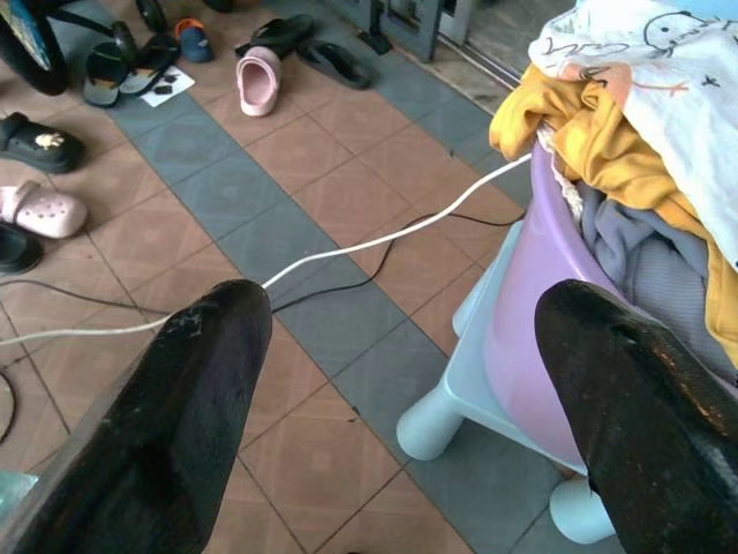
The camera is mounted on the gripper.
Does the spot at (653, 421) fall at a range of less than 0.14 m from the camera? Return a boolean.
true
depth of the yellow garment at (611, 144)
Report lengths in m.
~0.254 m
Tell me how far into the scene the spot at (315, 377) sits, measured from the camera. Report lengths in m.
~0.822 m
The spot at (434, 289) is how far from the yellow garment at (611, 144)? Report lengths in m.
~0.659 m
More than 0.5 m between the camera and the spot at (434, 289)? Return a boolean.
true
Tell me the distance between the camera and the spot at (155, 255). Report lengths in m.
~0.915 m
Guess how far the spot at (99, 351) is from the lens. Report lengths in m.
~0.821 m
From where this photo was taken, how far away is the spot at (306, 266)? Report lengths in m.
~0.917 m
